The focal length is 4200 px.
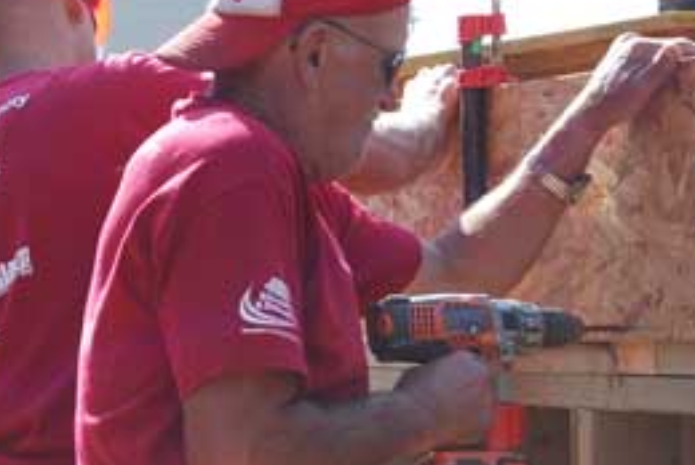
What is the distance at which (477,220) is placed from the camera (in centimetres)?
736

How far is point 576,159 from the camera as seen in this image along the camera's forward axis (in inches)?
290

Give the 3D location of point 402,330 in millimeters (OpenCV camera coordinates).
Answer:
(79, 140, 6036)

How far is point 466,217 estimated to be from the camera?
24.2ft

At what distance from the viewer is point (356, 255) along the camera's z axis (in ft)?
21.7

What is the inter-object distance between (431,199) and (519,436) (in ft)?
3.67

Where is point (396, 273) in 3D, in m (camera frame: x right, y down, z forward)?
(0.08, 0.07, 6.72)

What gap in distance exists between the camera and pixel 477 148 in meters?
8.04

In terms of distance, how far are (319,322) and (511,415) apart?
4.79 ft

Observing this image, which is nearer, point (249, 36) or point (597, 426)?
point (249, 36)

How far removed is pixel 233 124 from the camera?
556 centimetres

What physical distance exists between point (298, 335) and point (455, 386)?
1.54 feet

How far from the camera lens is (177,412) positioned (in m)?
5.61

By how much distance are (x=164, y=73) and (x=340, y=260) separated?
1.11 m

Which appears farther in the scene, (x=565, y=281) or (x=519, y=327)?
(x=565, y=281)

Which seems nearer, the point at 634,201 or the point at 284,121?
the point at 284,121

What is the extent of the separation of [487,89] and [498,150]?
0.13 meters

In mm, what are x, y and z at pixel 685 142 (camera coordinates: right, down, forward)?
(582, -154, 7239)

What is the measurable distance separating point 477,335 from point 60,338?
1026 millimetres

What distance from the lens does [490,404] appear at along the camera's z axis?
5970 millimetres

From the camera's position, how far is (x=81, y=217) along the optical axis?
688 cm
